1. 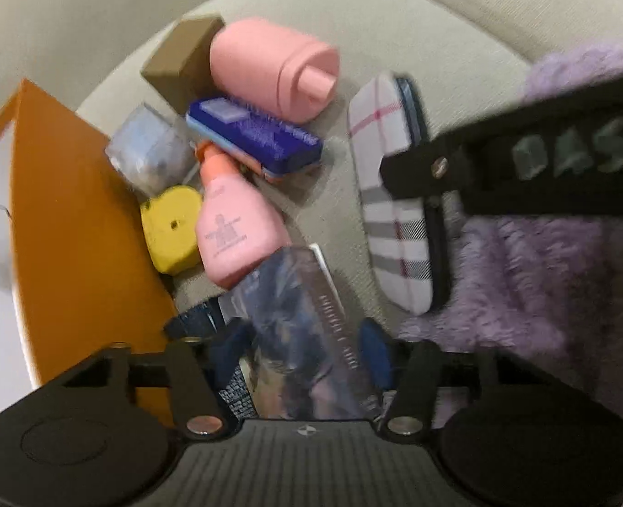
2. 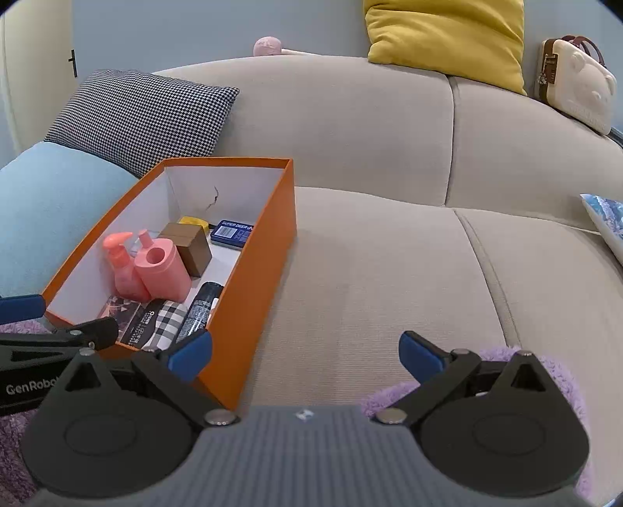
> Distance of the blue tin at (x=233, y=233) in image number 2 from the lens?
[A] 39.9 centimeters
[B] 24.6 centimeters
A
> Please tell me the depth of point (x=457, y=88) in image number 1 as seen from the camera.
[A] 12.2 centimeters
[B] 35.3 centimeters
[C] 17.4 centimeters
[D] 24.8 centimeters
C
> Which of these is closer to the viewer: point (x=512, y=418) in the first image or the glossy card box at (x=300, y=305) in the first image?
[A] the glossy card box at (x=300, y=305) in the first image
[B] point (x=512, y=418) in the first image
B
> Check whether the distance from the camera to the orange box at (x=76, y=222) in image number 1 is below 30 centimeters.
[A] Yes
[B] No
A
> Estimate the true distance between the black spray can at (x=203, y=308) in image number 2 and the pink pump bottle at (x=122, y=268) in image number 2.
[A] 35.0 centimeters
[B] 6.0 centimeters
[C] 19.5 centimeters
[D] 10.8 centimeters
D
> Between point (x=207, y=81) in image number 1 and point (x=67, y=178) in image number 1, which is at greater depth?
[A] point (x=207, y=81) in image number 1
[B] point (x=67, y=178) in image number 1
A
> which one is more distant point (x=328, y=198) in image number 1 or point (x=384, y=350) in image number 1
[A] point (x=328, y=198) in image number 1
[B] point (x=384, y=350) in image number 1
A
